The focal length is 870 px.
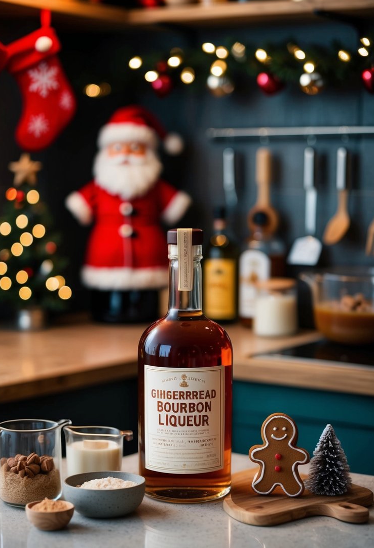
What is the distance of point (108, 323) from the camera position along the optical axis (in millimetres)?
2462

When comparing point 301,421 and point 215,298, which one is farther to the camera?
point 215,298

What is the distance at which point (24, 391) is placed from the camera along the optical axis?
176cm

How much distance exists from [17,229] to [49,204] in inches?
9.4

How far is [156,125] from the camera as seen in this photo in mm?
2473

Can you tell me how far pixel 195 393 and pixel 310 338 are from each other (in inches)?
53.4

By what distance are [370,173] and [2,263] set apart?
101cm

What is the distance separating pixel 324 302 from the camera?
7.07 ft

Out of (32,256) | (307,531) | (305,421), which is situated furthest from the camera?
(32,256)

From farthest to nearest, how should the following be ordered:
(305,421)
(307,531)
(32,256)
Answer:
(32,256) → (305,421) → (307,531)

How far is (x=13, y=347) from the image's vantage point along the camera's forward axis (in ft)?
6.90

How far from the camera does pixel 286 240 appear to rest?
8.16ft

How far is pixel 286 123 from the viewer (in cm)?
246

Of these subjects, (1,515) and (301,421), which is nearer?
(1,515)

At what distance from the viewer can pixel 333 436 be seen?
1038 millimetres

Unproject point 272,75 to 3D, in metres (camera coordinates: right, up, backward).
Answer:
(0.23, 0.53, -2.31)

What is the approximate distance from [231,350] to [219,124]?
5.42 feet

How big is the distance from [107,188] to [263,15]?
0.62m

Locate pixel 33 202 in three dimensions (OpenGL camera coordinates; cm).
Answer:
(-42, 19, -237)

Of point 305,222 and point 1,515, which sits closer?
point 1,515

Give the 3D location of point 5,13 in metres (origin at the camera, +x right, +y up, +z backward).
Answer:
(-0.46, 0.66, -2.18)

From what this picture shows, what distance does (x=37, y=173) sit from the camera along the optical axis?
8.19 ft

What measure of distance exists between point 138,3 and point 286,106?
53 cm
